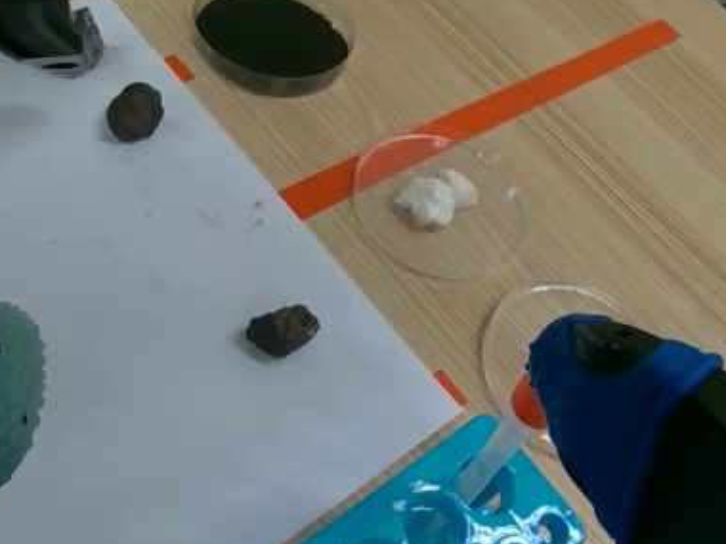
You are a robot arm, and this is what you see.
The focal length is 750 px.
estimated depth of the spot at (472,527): 26.2 centimeters.
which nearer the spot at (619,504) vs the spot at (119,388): The spot at (619,504).
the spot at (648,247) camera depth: 40.4 centimeters.
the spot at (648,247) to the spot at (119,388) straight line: 28.0 centimeters.
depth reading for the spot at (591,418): 10.4 centimeters.
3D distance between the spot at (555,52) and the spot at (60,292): 33.3 centimeters.
